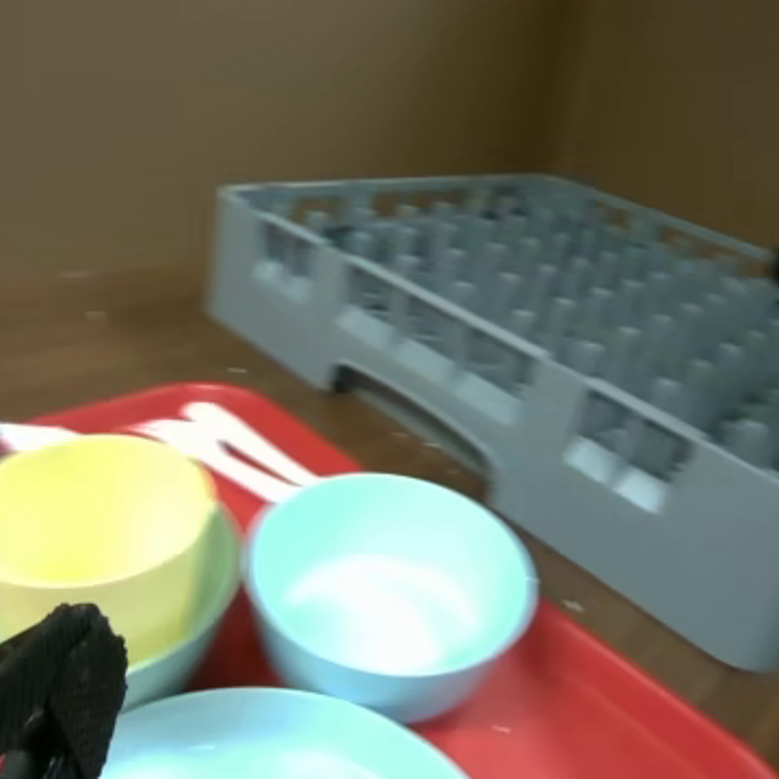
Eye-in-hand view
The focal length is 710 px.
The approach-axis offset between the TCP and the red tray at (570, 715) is 0.136m.
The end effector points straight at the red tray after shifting 0.048m to the right and 0.183m down.
